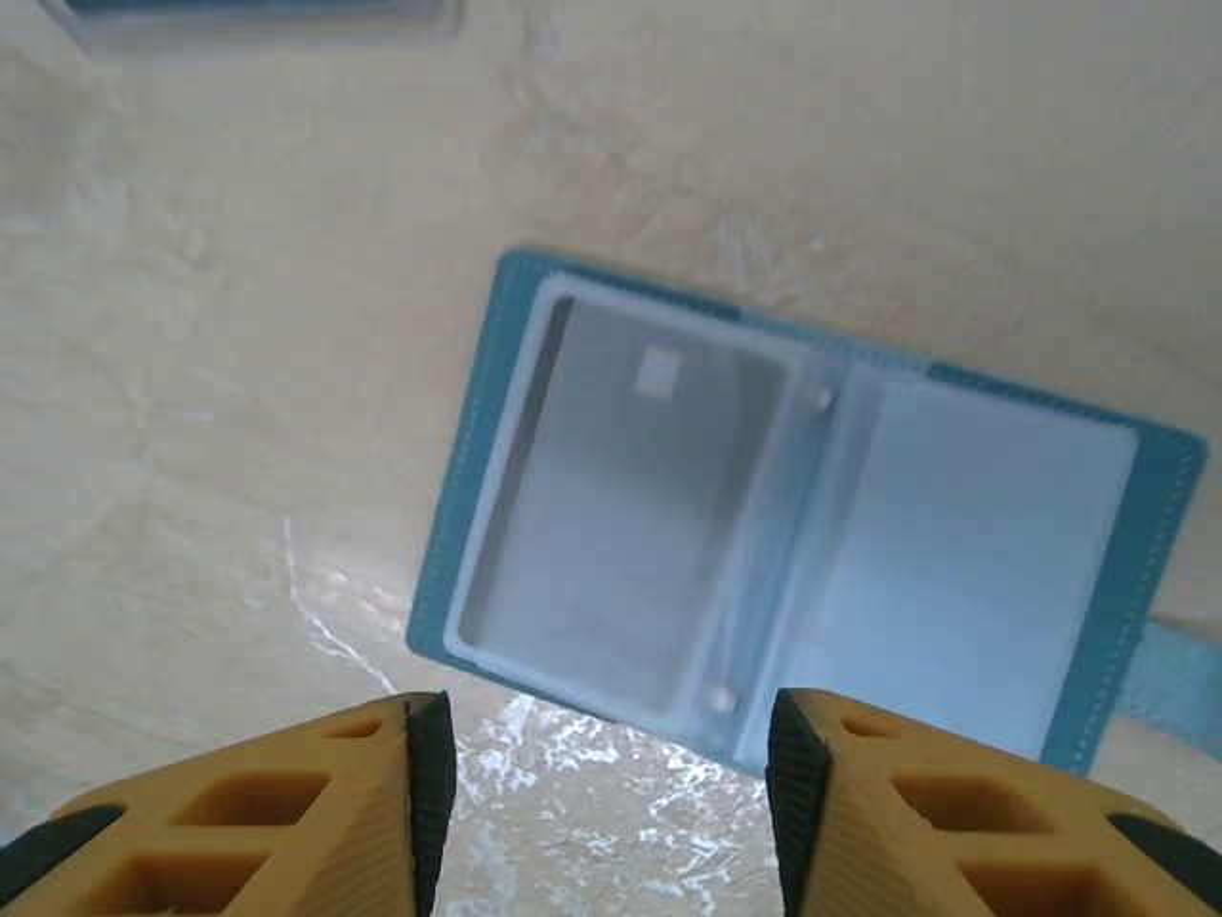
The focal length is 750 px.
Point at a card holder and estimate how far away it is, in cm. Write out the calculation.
Pixel: (955, 516)
Edge pixels: (451, 457), (1144, 652)
Size in pixels = √((1144 - 451)² + (652 - 457)²) = 720 px
Real size ≈ 16.3 cm
Distance = focal length · real size / size in pixels = 750 · 16.3 / 720 = 17.0 cm
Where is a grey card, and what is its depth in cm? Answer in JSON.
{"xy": [611, 497], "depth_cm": 17.4}
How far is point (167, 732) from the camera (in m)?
0.212
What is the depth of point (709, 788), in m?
0.186
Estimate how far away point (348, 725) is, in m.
0.081
